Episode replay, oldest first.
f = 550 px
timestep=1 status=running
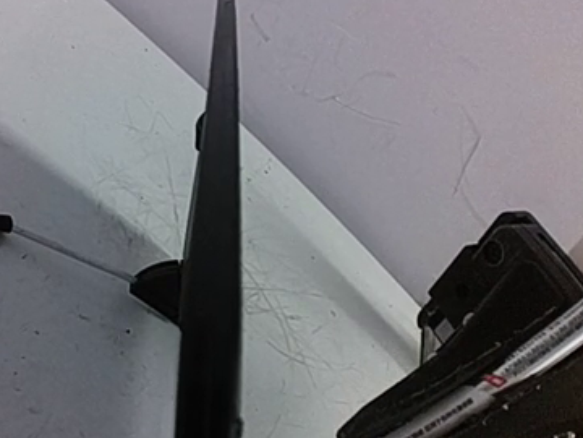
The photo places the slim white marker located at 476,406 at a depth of 12.9 cm.
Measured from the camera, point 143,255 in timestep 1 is 38.1 cm away.
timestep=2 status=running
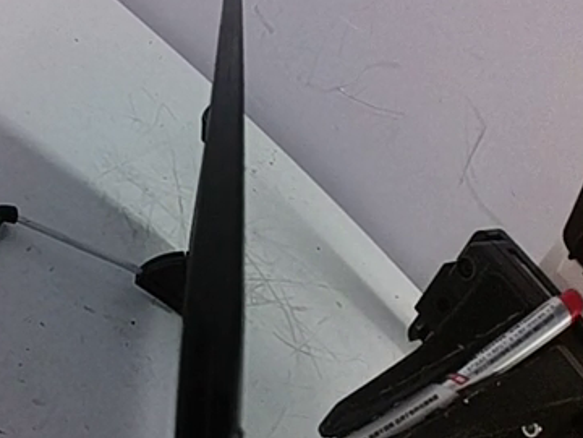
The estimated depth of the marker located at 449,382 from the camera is 15.3 cm.
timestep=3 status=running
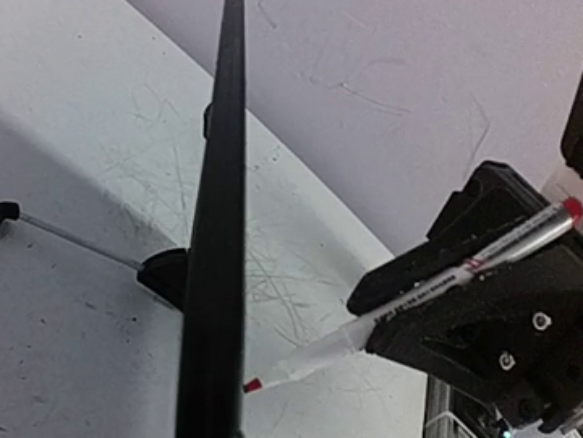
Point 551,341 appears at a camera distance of 18.1 cm.
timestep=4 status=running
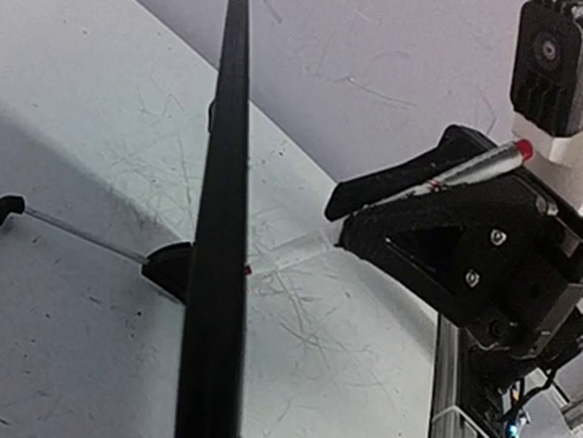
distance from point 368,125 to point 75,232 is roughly 49.2 cm
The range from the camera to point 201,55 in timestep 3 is 76.6 cm.
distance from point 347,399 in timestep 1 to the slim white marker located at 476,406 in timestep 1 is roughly 32.8 cm
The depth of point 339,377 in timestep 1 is 45.9 cm.
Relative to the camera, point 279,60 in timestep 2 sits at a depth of 74.2 cm.
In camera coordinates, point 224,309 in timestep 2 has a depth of 6.8 cm.
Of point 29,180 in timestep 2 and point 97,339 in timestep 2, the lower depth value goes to point 97,339 in timestep 2.
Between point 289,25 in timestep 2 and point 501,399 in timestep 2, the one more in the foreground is point 501,399 in timestep 2.
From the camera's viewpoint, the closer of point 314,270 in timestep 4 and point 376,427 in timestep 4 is point 376,427 in timestep 4.
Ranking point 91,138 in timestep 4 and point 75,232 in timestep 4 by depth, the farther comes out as point 91,138 in timestep 4.
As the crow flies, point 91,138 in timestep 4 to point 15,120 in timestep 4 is 6.7 cm.
